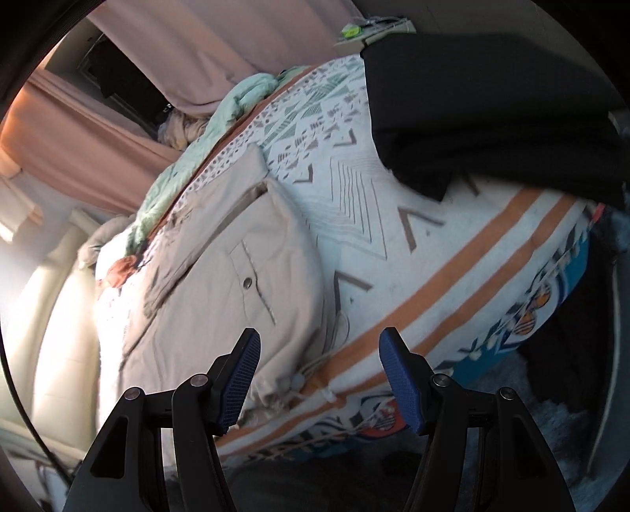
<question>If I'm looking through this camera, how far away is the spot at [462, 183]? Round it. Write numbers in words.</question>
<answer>eighteen centimetres</answer>
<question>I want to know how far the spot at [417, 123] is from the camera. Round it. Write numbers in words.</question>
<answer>thirteen centimetres</answer>
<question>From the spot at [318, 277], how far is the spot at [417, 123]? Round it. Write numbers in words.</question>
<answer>fourteen centimetres</answer>
